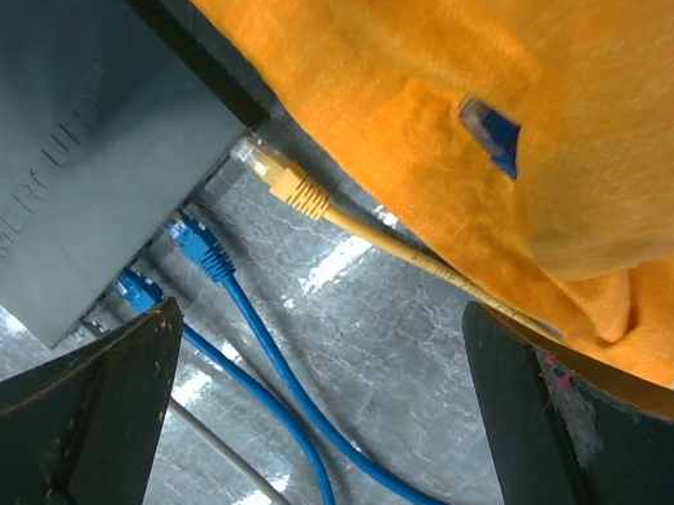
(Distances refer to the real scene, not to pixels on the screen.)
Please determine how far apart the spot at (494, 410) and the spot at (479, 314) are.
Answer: Looks like 2.5 centimeters.
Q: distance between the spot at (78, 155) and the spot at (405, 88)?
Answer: Straight line: 13.0 centimeters.
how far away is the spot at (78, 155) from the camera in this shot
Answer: Close to 19.9 centimeters.
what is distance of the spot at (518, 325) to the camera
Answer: Approximately 12.3 centimeters.
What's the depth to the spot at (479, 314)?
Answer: Close to 13.6 centimeters.
